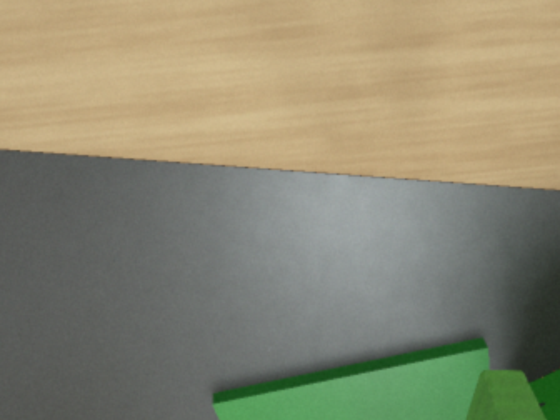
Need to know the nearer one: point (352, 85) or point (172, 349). point (352, 85)
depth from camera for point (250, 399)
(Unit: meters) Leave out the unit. 0.156
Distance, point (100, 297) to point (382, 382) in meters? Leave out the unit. 0.082
